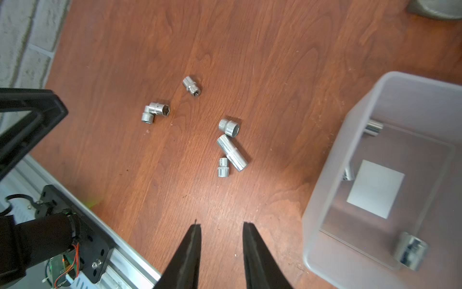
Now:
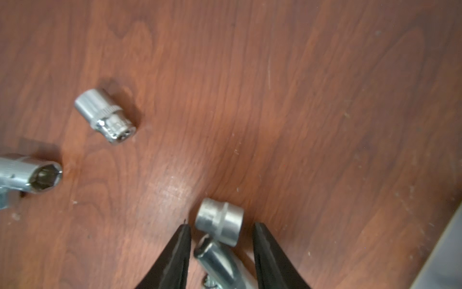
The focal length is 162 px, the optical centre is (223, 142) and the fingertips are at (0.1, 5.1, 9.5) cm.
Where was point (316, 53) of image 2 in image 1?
[272, 60]
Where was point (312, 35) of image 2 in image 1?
[270, 54]
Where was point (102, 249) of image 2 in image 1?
[178, 146]
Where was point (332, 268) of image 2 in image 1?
[282, 158]
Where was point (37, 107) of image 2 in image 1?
[166, 86]
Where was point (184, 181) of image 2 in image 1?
[216, 114]
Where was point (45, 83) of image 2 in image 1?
[170, 78]
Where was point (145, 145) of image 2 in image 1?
[203, 100]
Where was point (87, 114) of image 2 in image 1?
[185, 84]
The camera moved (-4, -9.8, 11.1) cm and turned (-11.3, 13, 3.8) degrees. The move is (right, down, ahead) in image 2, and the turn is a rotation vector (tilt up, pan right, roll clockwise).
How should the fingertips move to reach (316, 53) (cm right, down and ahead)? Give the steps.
In image 1: (272, 60)
Lens distortion: small
With the camera's turn undone = (272, 60) rotated by (11.3, -13, -3.8) degrees = (230, 17)
Disparity in x = 230 − 316 = -86 px
Pixels from centre = 230 − 223 = 7 px
Depth = (focal length × move right − pixels from centre × move ahead) ÷ disparity = (162 × (-4) − 7 × 11.1) ÷ (-86) = (-648 − 77.7) ÷ (-86) = -725.7 ÷ (-86) = 8.4 cm
Right of the camera ≈ 4.8 cm
Down from the camera ≈ -4.3 cm
From the fingertips = (right, down, depth) − fingertips = (4.8, -4.3, 8.4) − (0.1, 5.1, 9.5) = (4.7, -9.4, -1.1) cm
Between the fingers? no
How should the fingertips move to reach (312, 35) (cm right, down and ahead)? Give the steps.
In image 1: (270, 54)
Lens distortion: small
With the camera's turn undone = (270, 54) rotated by (11.3, -13, -3.8) degrees = (228, 9)
Disparity in x = 228 − 312 = -84 px
Pixels from centre = 228 − 223 = 5 px
Depth = (focal length × move right − pixels from centre × move ahead) ÷ disparity = (162 × (-4) − 5 × 11.1) ÷ (-84) = (-648 − 55.5) ÷ (-84) = -703.5 ÷ (-84) = 8.4 cm
Right of the camera ≈ 4.6 cm
Down from the camera ≈ -5.1 cm
From the fingertips = (right, down, depth) − fingertips = (4.6, -5.1, 8.4) − (0.1, 5.1, 9.5) = (4.5, -10.2, -1.1) cm
Between the fingers? no
